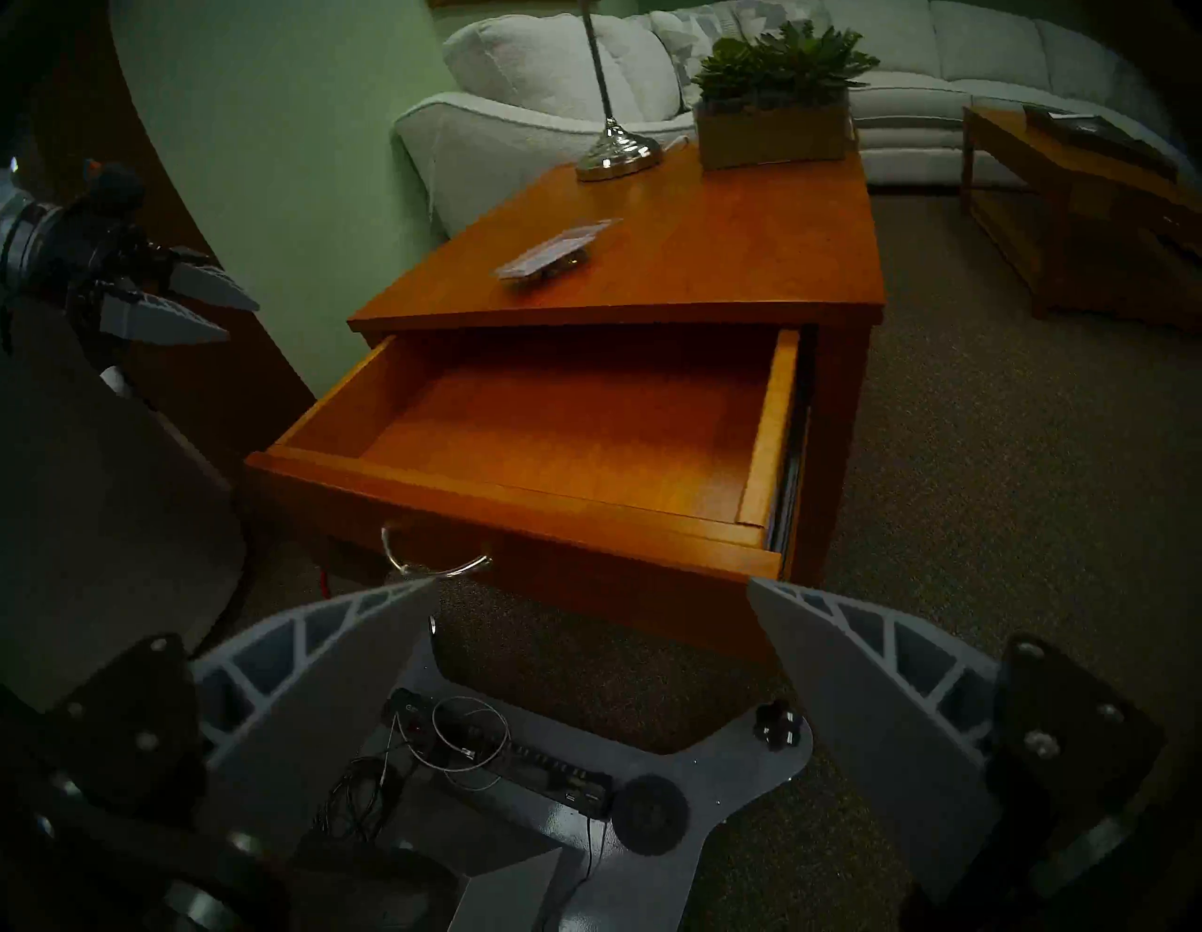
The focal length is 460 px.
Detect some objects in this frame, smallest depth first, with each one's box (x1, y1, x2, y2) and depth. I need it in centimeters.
wooden coffee table: [247, 147, 884, 660]; 44.8 cm
green potted plant: [694, 21, 879, 170]; 50.1 cm
silver table lamp: [576, 0, 663, 181]; 68.7 cm
patterned throw pillow: [649, 4, 741, 108]; 160.7 cm

